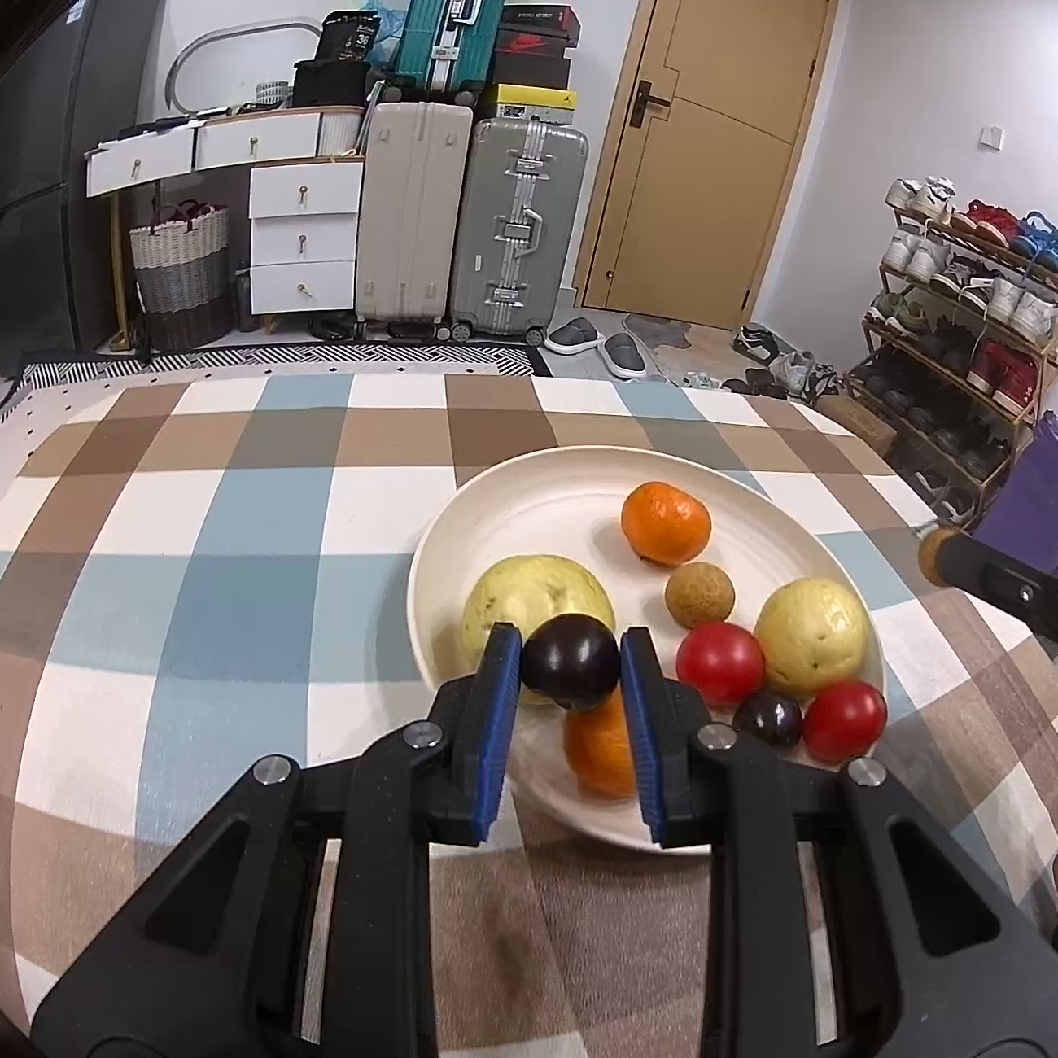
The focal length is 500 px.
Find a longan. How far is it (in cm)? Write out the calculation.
Position in the image: (699, 596)
Edges: (664, 602), (733, 585)
Size in the image = √((733 - 664)² + (602 - 585)²) = 71 px
Real size ≈ 3.3 cm
Depth = focal length · real size / size in the image = 500 · 3.3 / 71 = 23.2 cm
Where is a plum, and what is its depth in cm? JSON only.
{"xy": [768, 719], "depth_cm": 17.1}
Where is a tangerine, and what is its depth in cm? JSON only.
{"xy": [665, 522], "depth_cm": 24.1}
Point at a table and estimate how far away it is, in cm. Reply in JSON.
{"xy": [177, 570], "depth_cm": 19.2}
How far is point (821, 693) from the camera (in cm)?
17.6
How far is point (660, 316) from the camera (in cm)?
283.8
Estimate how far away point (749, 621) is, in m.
0.237
